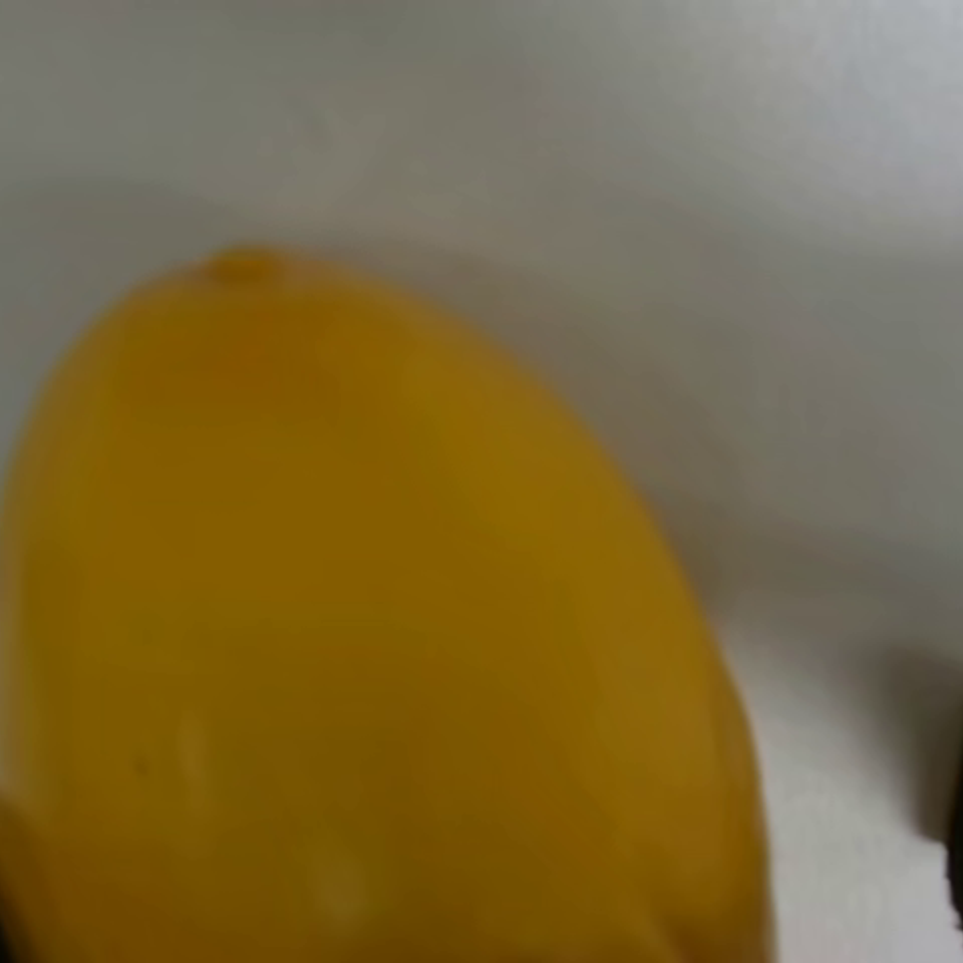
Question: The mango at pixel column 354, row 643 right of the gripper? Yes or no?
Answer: no

